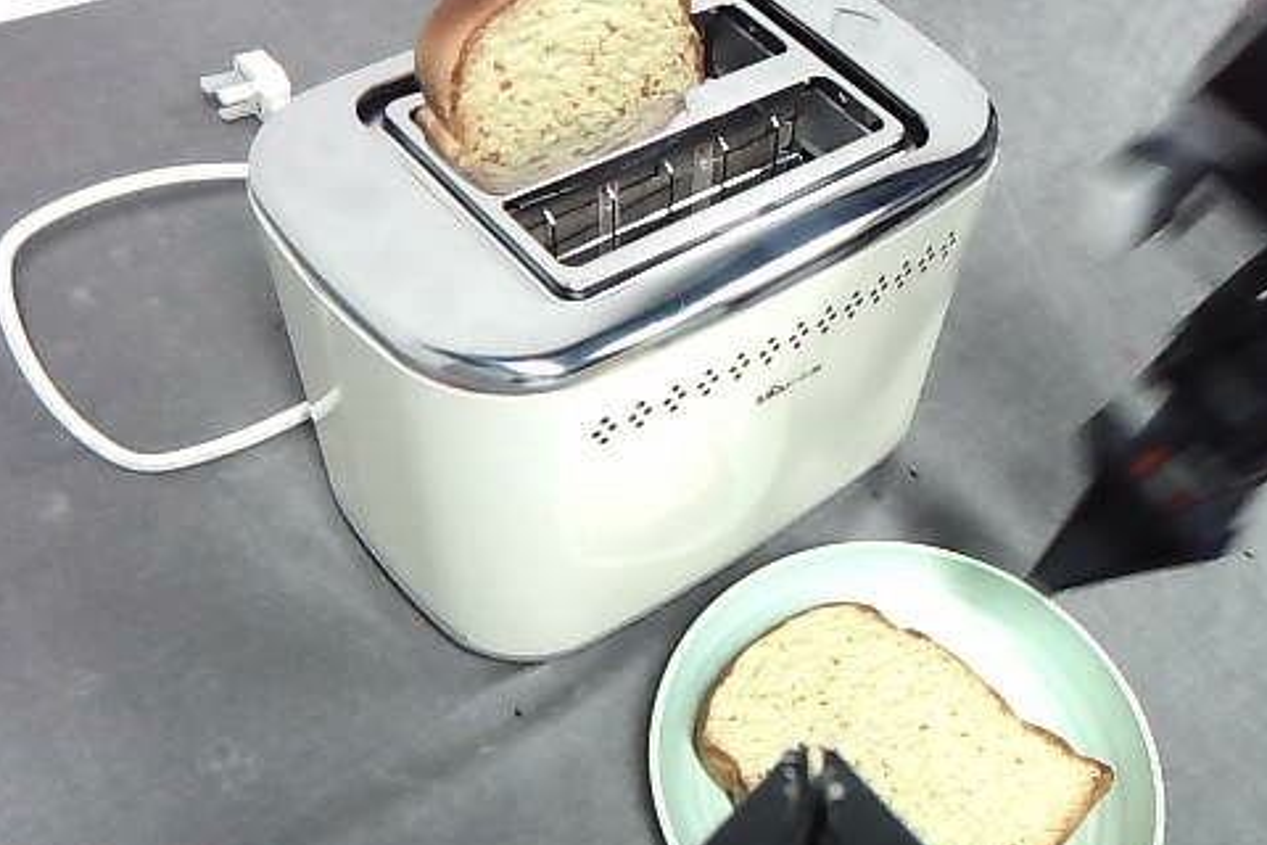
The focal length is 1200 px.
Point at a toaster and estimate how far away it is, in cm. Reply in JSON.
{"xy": [584, 381], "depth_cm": 35.2}
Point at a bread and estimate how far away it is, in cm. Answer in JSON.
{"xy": [993, 790], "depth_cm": 47.2}
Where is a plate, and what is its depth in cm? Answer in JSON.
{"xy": [1022, 645], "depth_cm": 51.7}
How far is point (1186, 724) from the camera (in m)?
0.52
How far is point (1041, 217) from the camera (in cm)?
70.6
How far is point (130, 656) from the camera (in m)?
0.47
